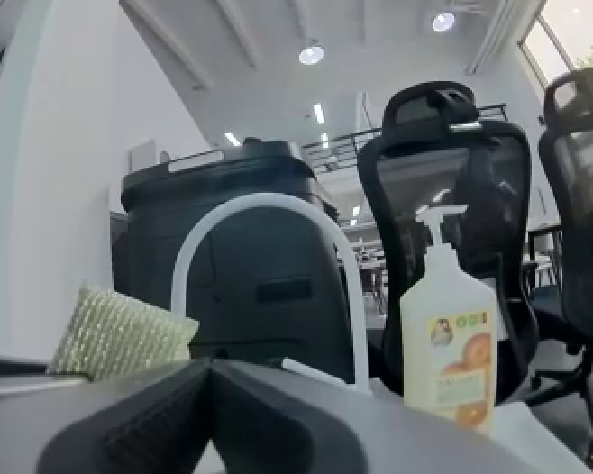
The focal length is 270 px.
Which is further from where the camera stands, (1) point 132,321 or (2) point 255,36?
(2) point 255,36

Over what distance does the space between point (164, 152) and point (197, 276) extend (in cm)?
175.8

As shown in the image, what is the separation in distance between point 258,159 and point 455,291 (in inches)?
16.89

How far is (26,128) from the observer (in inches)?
12.41

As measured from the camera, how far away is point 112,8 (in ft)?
1.883

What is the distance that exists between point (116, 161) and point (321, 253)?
174.4 centimetres

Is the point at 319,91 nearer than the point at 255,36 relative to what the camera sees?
No

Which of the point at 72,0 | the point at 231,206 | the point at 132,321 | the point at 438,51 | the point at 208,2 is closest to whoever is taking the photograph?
the point at 132,321

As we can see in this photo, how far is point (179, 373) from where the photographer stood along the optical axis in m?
0.087

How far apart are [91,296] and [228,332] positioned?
16.95 inches

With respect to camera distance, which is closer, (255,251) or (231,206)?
(231,206)

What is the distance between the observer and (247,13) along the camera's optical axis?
4117 millimetres

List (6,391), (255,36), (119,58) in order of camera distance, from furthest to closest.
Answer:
(255,36) → (119,58) → (6,391)

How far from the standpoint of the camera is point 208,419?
95mm

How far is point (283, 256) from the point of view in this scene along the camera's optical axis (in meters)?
0.577

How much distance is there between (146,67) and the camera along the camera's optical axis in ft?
7.106

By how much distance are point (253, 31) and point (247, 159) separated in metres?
5.564

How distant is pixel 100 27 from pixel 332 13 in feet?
17.877

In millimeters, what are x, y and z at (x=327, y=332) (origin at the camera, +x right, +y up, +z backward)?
(69, -200, -571)

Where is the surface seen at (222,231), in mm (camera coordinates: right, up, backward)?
(-160, 12, -577)

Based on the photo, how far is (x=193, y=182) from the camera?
0.563m

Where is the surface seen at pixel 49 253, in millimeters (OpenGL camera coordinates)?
(-433, -33, -355)

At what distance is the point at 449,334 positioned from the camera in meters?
0.269
